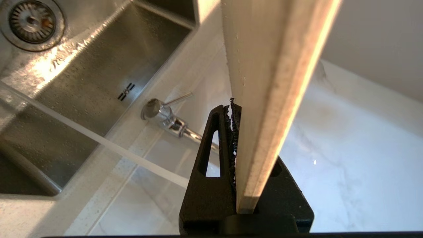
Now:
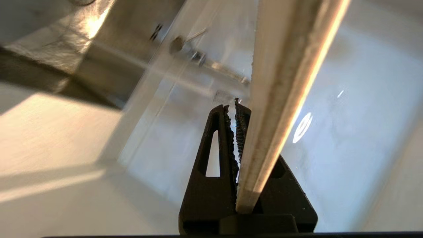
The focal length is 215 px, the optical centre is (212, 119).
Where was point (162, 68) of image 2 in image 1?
[129, 136]
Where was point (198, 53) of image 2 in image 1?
[177, 120]
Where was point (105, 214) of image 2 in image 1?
out of view
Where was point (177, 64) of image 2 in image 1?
[150, 131]
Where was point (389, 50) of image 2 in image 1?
[396, 131]
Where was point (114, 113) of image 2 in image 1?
[40, 202]
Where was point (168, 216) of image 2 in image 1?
out of view
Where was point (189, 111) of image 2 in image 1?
[160, 194]
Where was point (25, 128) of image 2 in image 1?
out of view
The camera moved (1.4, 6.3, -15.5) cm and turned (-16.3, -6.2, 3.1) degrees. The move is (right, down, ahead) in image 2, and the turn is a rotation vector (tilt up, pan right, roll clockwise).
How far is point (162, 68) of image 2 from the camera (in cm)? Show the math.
In image 1: (129, 136)
Lens distortion: small
Corrected for the turn = (129, 136) rotated by (16.3, 6.2, -3.1) degrees = (153, 78)
Shift in y = 78 - 68 = 10 px
Pixels from centre = 78 - 119 = -41 px
Depth = (focal length · move down - pixels from centre · move ahead) / shift = (215 · 6.3 - (-41) · (-15.5)) / 10 = (1354.5 - 635.5) / 10 = 719 / 10 = 71.9 cm
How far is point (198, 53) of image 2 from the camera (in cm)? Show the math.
In image 1: (177, 120)
Lens distortion: small
Corrected for the turn = (177, 120) rotated by (16.3, 6.2, -3.1) degrees = (198, 59)
Shift in y = 59 - 53 = 6 px, too small to triangulate
Depth ≈ 66.9 cm
